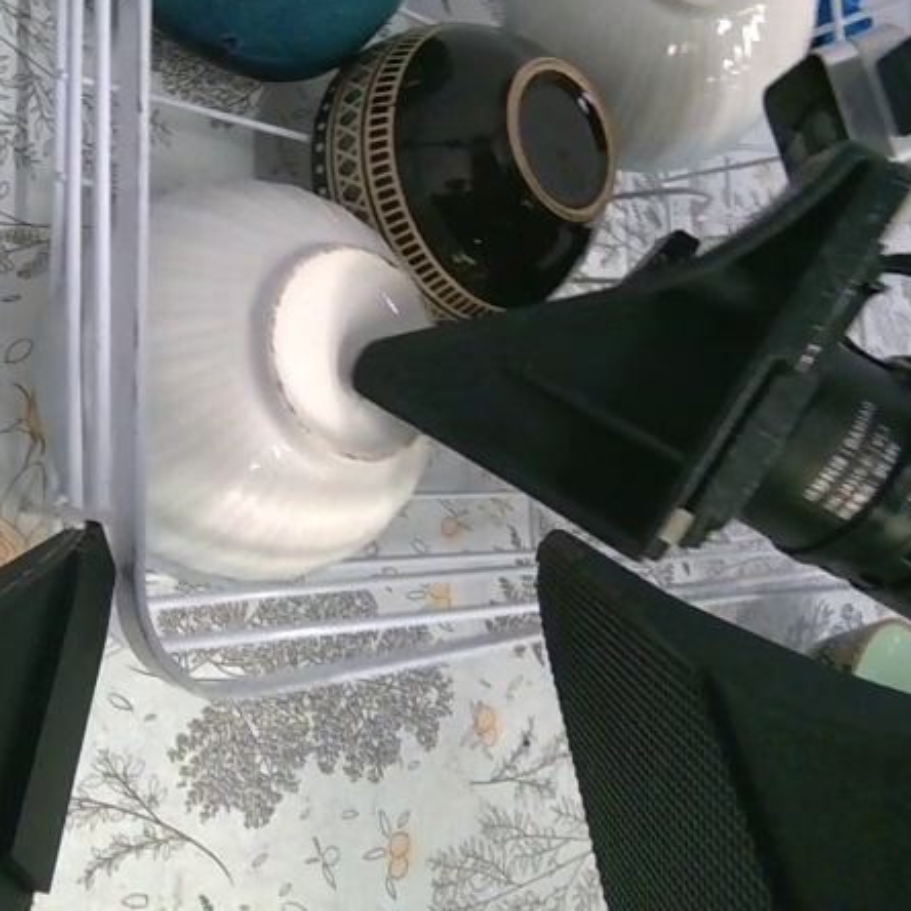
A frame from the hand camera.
Which is the shorter reach from the fingertips, the mint green bowl near 895,655 or the dark brown bowl near 477,156?
A: the dark brown bowl
B: the mint green bowl
Answer: A
